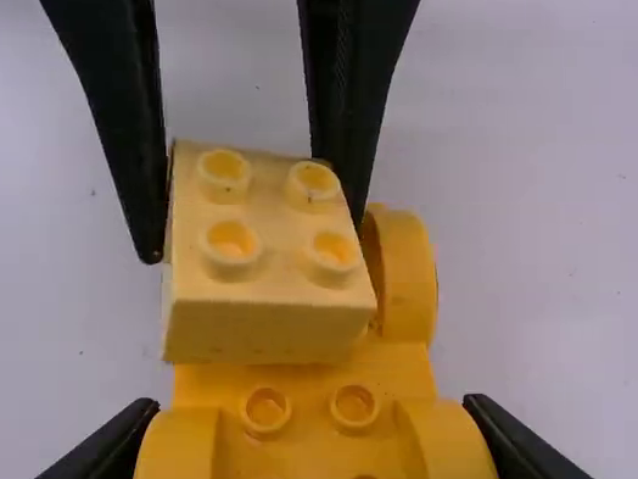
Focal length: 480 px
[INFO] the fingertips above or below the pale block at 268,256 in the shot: below
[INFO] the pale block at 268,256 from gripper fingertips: 3.9 centimeters
